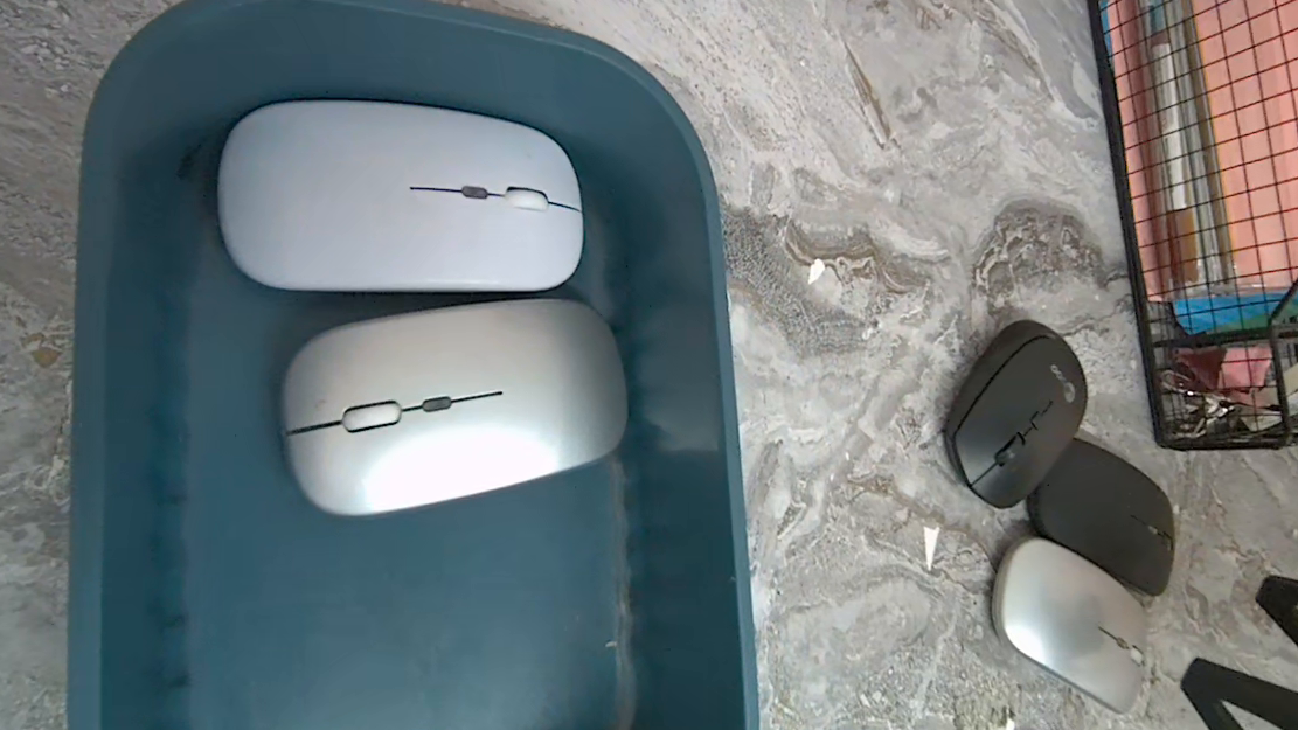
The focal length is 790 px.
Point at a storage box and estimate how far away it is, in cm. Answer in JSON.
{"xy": [674, 356], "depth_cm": 27.2}
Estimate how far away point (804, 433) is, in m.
0.343
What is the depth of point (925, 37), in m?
0.418
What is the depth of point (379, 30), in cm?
22.2
